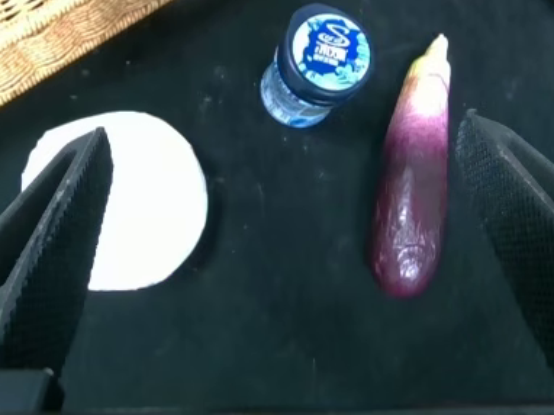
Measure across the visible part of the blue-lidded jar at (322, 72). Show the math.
True span ≈ 4.4 cm
Edge pixels: (276, 49), (356, 89)
Apparent span = sqrt((356 - 276)^2 + (89 - 49)^2) = 89 px
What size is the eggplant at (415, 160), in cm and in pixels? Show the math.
True span ≈ 16.1 cm
Edge pixels: (400, 296), (429, 47)
Apparent span = sqrt((429 - 400)^2 + (296 - 47)^2) = 251 px
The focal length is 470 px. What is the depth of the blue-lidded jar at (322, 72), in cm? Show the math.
Distance = focal length * true span / apparent span = 470 * 4.4 / 89 = 23.2 cm
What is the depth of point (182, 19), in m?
0.306
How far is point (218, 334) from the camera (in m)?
0.281
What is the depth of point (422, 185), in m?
0.269
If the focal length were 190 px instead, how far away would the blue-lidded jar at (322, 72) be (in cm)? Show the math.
Distance = focal length * true span / apparent span = 190 * 4.4 / 89 = 9.4 cm
